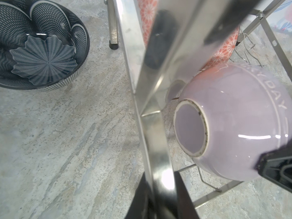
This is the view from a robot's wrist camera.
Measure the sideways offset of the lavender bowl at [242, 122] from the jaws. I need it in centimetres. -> Right: 5.7 cm
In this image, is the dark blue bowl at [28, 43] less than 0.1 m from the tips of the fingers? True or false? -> False
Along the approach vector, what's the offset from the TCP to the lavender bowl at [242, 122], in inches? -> 0.8 in
